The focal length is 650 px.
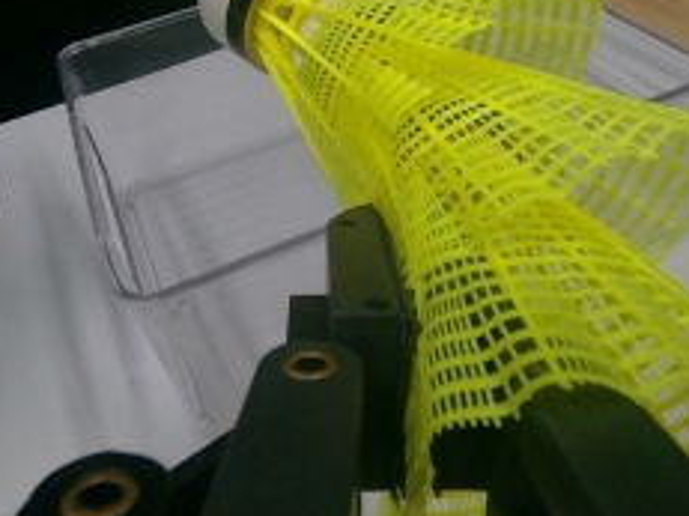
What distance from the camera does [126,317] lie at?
0.852ft

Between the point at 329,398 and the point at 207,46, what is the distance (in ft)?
0.815

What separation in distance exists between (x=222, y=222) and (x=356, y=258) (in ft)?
0.691

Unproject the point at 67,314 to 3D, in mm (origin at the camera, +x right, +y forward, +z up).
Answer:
(-113, 265, -23)

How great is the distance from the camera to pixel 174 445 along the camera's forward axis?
219 millimetres

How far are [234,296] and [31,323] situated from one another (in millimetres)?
136

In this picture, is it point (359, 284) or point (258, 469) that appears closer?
point (258, 469)

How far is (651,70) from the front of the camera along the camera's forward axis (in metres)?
0.338

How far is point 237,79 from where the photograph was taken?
11.96 inches

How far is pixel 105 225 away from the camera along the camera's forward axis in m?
0.188

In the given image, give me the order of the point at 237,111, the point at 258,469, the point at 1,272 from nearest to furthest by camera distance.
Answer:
1. the point at 258,469
2. the point at 1,272
3. the point at 237,111

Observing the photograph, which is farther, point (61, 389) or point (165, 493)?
point (61, 389)

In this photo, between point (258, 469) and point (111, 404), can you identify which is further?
point (111, 404)

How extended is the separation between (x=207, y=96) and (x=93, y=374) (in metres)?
0.136

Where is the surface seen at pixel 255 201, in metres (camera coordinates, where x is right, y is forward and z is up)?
(-0.042, 0.301, 0.027)

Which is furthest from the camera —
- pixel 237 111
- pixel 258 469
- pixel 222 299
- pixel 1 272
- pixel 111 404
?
pixel 237 111

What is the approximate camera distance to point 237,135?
324mm

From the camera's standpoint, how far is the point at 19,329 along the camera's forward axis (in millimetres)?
261

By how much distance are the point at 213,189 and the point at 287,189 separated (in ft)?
0.120

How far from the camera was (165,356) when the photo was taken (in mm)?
186

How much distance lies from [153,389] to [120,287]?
0.084 m

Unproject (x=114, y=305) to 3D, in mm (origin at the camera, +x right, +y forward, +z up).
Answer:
(-94, 265, -19)

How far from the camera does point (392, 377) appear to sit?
0.081m
